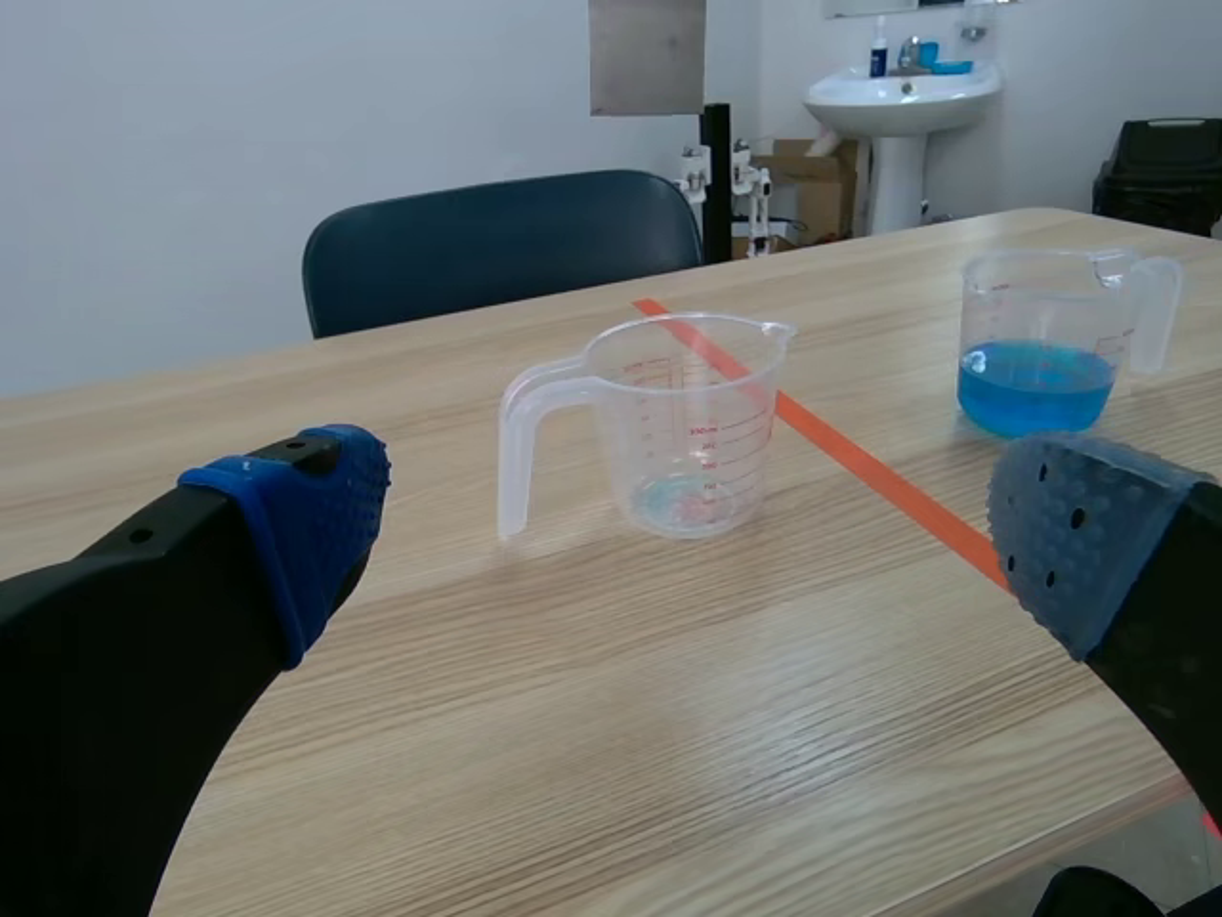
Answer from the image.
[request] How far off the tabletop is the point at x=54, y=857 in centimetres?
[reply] 16.2
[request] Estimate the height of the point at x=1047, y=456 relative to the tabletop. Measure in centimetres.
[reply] 16.7
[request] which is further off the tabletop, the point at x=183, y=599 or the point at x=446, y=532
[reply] point at x=183, y=599
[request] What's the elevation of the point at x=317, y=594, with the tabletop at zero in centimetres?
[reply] 15.7
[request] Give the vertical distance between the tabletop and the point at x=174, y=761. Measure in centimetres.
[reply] 15.9
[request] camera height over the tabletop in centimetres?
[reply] 21.7
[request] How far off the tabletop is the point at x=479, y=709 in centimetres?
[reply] 0.0
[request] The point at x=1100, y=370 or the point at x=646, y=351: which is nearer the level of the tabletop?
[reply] point at x=1100, y=370
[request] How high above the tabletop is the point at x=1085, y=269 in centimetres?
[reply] 7.8
